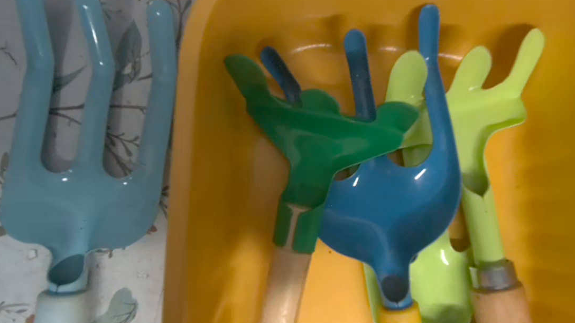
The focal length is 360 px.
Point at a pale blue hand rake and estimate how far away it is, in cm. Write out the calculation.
Pixel: (76, 210)
Endpoints: (5, 228), (140, 237)
Apparent size = sqrt((140 - 5)^2 + (237 - 228)^2) = 135 px
Real size: about 5.2 cm
Distance from the camera = focal length * real size / apparent size = 360 * 5.2 / 135 = 13.9 cm
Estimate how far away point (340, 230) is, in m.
0.16
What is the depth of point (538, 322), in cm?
17.0
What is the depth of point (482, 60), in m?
0.15
